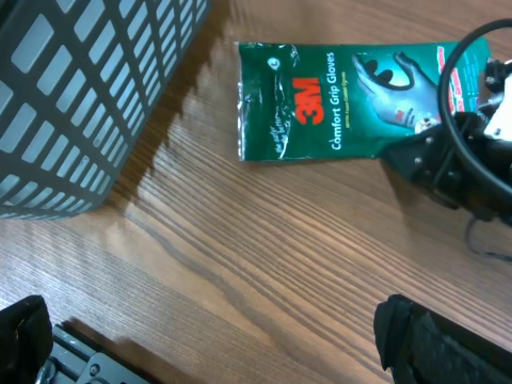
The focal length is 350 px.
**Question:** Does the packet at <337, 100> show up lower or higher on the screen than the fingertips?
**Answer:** Higher

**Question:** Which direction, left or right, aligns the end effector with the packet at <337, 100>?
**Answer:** Right

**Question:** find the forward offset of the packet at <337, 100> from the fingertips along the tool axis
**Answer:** Approximately 311 millimetres

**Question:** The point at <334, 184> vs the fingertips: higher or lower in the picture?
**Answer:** Higher

